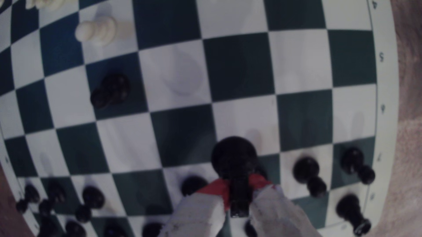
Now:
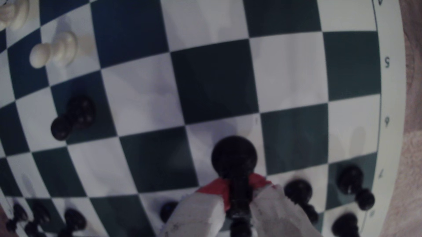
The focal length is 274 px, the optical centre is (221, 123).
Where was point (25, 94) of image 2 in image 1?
[56, 71]
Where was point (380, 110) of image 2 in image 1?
[376, 98]
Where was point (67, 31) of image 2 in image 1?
[108, 16]
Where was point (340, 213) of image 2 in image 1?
[343, 193]
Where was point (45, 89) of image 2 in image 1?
[79, 67]
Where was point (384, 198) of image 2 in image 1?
[383, 182]
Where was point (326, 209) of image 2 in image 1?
[331, 188]
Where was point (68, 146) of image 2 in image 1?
[97, 121]
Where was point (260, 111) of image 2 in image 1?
[276, 93]
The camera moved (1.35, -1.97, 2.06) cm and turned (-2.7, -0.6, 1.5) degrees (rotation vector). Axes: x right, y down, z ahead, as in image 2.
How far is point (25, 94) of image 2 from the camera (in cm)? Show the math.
Same point in image 1: (56, 71)
Lens distortion: too large to triangulate
Depth by eye ~ 12.3 cm
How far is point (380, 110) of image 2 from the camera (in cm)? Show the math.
Same point in image 1: (376, 98)
Lens distortion: too large to triangulate
Depth by eye ~ 13.6 cm
